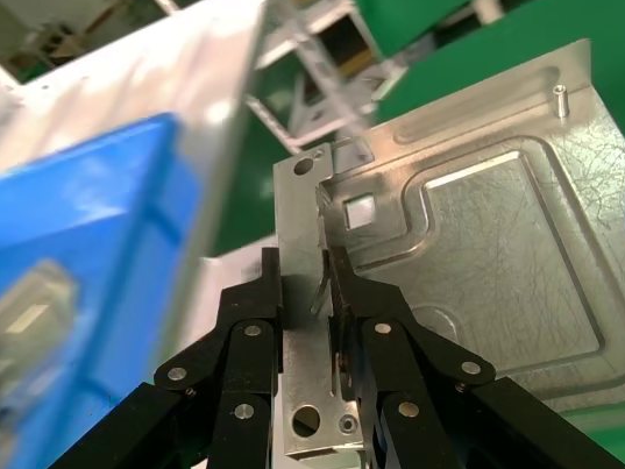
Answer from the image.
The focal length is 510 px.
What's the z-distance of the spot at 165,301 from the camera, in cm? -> 30.9
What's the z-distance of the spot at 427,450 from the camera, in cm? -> 8.7
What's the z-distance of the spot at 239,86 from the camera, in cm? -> 46.7
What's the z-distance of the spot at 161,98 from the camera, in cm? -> 55.6
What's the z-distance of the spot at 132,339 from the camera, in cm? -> 28.3
